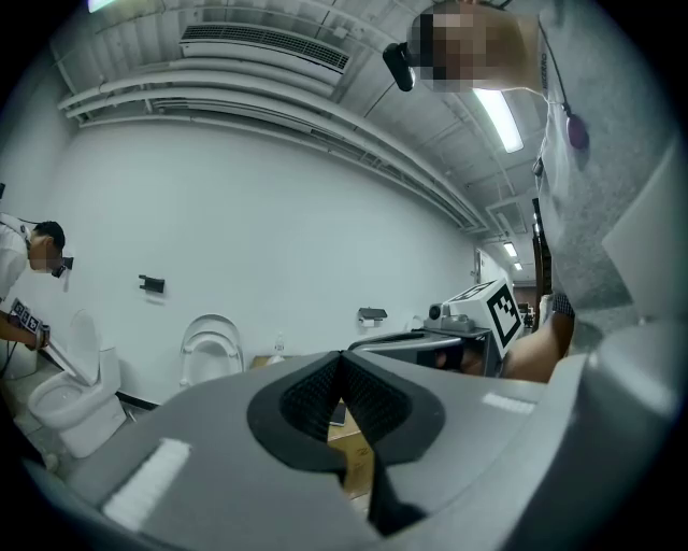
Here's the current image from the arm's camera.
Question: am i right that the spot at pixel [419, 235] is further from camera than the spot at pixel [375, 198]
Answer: yes

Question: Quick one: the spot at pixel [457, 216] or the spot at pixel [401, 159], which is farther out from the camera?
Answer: spot at pixel [457, 216]

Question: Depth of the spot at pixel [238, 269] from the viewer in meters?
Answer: 1.0

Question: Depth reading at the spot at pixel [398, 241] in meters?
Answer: 1.7

